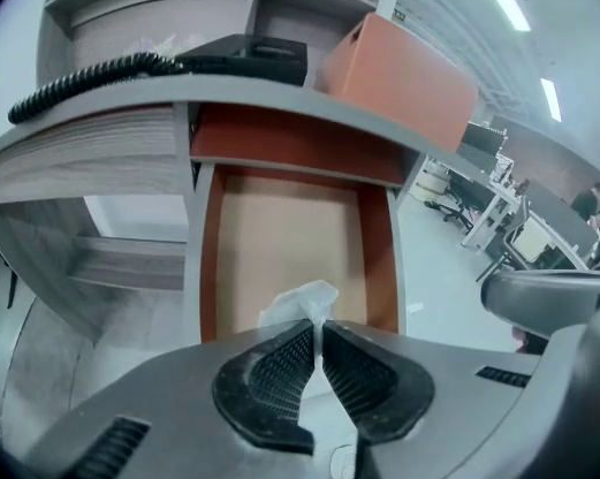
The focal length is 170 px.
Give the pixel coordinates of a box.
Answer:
[404, 77]

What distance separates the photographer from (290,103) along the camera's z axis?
71 millimetres

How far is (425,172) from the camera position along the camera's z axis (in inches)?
80.02

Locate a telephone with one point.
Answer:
(243,54)

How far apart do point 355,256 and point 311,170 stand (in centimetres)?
12.0

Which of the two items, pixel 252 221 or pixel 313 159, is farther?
pixel 252 221

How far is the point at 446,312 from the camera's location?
942 millimetres

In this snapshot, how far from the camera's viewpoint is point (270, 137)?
0.123 m

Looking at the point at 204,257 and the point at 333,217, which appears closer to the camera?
the point at 204,257

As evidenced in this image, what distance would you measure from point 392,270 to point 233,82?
0.631ft

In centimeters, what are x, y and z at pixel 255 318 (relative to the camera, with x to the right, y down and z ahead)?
(-4.6, 8.0, 16.7)

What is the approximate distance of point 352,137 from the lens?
0.141m

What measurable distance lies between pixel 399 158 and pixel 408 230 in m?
1.691

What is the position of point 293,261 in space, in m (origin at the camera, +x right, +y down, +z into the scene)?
(-0.008, 0.024, 0.187)

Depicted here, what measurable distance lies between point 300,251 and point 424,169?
278.6 cm

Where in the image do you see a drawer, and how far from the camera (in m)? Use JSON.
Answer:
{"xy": [296, 250], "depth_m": 0.190}

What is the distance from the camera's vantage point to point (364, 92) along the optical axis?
10.0cm

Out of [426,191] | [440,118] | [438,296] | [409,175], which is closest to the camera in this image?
[440,118]

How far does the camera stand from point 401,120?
112 mm

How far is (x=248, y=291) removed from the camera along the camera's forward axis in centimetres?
17.0

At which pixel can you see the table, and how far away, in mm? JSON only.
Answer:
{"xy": [296, 98], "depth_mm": 70}
